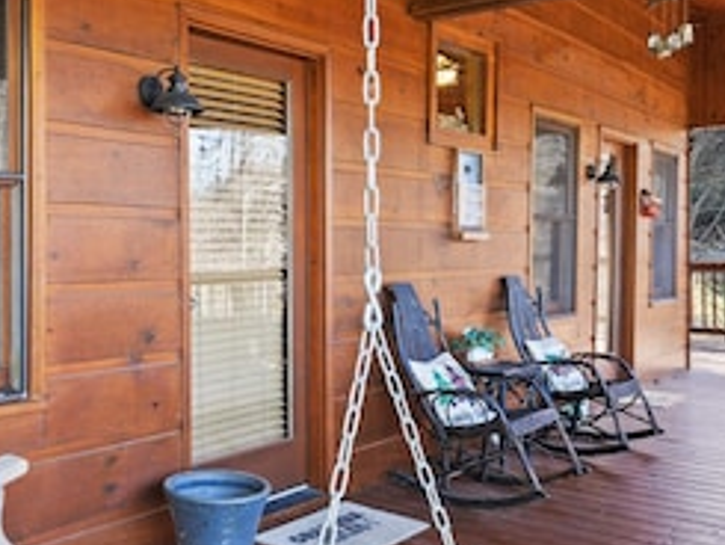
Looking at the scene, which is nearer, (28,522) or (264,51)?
(28,522)

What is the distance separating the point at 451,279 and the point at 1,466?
3395mm

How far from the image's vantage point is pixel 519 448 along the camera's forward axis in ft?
14.0

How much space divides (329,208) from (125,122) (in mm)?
1244

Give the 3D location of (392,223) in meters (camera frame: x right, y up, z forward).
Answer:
(0.12, 0.26, 4.48)

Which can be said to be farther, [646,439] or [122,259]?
[646,439]

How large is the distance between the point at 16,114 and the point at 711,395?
6145mm

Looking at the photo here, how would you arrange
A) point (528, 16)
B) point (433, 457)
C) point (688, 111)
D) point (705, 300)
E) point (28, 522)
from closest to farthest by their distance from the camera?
point (28, 522) → point (433, 457) → point (528, 16) → point (688, 111) → point (705, 300)

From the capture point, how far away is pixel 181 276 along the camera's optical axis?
3210 mm

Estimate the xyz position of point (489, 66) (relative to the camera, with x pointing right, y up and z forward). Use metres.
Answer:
(0.72, 1.24, 5.32)

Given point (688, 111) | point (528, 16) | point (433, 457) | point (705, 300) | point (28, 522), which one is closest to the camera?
point (28, 522)

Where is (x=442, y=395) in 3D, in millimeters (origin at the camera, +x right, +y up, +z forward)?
(350, -586, 4260)

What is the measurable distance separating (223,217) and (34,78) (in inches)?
45.5

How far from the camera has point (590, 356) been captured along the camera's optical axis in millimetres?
5395

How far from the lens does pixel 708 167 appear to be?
1643cm

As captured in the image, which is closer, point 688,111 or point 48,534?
point 48,534

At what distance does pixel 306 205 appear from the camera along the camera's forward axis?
3981 mm

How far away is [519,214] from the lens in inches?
225

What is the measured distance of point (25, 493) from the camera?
2.62 meters

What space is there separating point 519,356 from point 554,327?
860mm

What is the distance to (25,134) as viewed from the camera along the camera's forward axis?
259 cm

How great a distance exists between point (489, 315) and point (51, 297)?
327cm

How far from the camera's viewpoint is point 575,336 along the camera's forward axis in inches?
259
